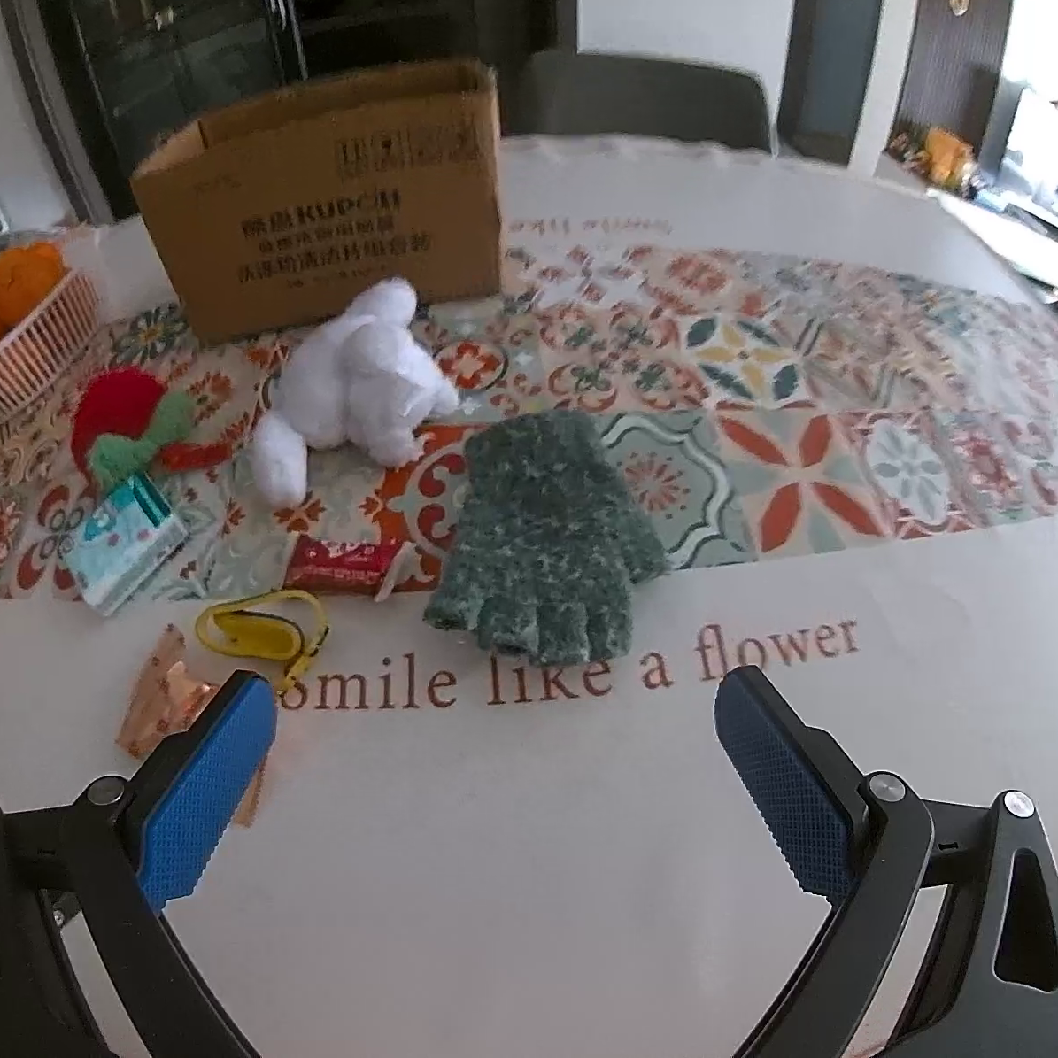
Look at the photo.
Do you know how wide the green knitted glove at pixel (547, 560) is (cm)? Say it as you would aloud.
Nine centimetres
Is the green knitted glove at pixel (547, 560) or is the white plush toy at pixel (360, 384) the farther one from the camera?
The white plush toy
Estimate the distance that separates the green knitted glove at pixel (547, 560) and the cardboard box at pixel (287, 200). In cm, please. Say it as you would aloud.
Twenty-six centimetres
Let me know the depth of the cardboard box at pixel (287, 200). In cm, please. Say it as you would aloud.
Twenty-seven centimetres
